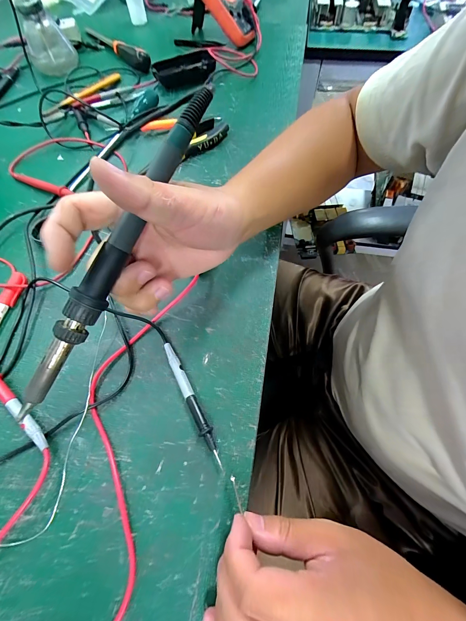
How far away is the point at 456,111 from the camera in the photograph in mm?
213

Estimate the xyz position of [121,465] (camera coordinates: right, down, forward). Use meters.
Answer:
(-0.090, 0.125, 0.217)

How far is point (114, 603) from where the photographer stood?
7.12 inches

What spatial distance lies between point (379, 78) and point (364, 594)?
399mm

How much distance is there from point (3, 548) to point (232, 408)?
192 millimetres

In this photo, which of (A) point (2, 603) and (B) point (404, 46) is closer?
(A) point (2, 603)

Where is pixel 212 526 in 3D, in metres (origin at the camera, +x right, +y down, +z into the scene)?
(-0.015, 0.158, 0.198)

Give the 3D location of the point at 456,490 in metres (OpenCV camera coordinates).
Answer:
(0.212, 0.172, 0.257)

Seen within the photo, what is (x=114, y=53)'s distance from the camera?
52.3cm

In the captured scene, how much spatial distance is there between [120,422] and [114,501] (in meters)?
0.056

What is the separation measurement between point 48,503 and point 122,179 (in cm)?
24.3

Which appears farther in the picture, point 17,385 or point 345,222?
point 345,222

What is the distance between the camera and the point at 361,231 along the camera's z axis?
46.4cm

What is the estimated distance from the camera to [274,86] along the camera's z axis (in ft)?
1.536

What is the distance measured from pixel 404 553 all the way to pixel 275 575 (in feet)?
1.134

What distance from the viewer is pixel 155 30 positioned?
0.553 m

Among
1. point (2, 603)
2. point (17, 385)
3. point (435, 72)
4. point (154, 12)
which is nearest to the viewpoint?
point (2, 603)

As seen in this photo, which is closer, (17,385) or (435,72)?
(435,72)

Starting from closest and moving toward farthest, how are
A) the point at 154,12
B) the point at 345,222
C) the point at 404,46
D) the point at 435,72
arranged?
the point at 435,72
the point at 345,222
the point at 404,46
the point at 154,12

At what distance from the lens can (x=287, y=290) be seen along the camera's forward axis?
493 millimetres

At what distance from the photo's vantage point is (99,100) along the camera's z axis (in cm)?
44.2

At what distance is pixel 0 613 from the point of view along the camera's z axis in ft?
0.596

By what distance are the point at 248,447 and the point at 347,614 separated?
10.5cm
